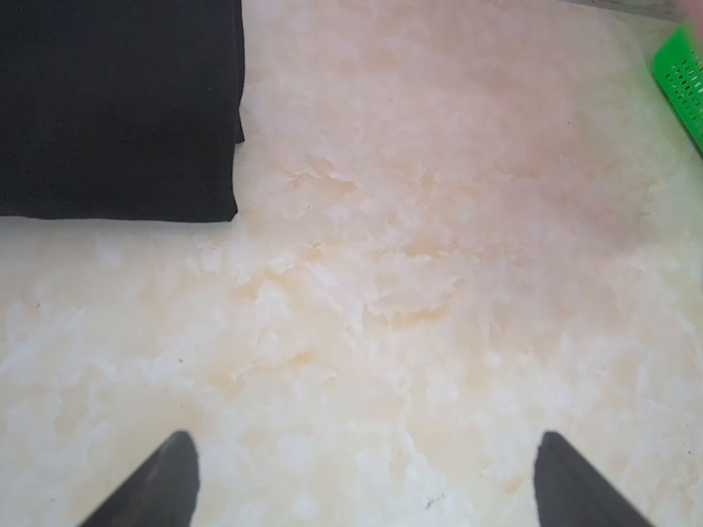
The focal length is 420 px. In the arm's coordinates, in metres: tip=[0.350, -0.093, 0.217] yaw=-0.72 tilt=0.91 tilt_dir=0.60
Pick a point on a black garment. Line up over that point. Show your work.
Black garment: pixel (11, 45)
Where the gripper would land: (263, 426)
Error right in the image ≈ -0.180 m
Error up in the image ≈ 0.213 m
Image right, in the arm's axes = (cos(yaw), sin(yaw)) = (cos(-0.72), sin(-0.72)) = (0.752, -0.659)
Image up, in the arm's axes = (-sin(yaw), cos(yaw)) = (0.659, 0.752)
Move = error right × image right + error up × image up = -0.180 × (0.752, -0.659) + 0.213 × (0.659, 0.752) = (0.005, 0.279) m
Target = tip + move = (0.350, -0.093) + (0.005, 0.279) = (0.355, 0.186) m
Length of the move = √(0.005² + 0.279²) = 0.279 m
Lined up before the move (within 0.02 m)? 0.279 ≥ 0.02, so no
